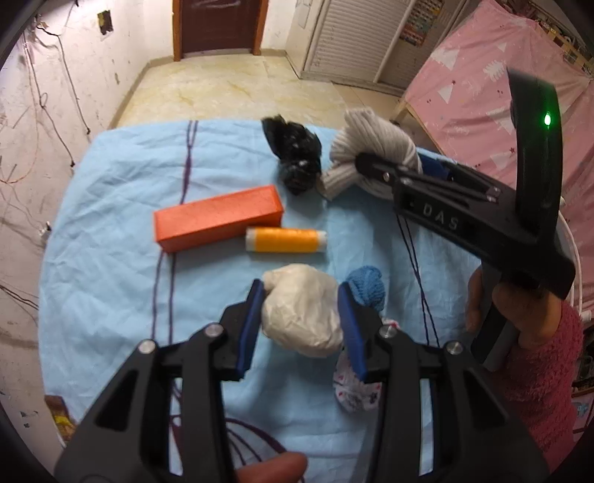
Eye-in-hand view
Point (148,81) vs the yellow spool at (286,241): how much deeper into the scene is the first (centimeters)? A rough figure will do.

119 cm

The worktop at (111,208) vs the white wad at (301,316): how much deeper into the scene is the first (centimeters)? A rough figure will do.

5 cm

Point (399,74) vs the orange box at (219,217): how much deeper into the scene is the first (centimeters)? A rough figure will do.

164 cm

